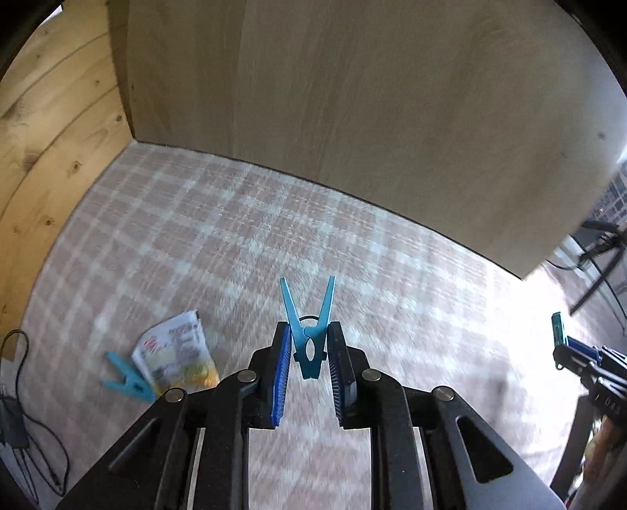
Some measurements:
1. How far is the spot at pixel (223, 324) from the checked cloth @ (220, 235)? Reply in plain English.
I'd say 0.070 m.
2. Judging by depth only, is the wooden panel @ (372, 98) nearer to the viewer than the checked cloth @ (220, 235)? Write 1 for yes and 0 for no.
1
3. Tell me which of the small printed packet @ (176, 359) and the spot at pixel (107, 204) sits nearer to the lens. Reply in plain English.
The small printed packet @ (176, 359) is closest.
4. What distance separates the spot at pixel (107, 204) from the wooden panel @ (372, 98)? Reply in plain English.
Approximately 0.267 m.
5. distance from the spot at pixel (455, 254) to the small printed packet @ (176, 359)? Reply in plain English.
About 0.247 m.
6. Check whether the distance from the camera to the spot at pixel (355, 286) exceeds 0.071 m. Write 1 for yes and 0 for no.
1
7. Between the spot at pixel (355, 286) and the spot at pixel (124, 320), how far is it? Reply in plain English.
Somewhere around 0.182 m.
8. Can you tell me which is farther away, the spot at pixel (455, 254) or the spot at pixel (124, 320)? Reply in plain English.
The spot at pixel (455, 254) is further.
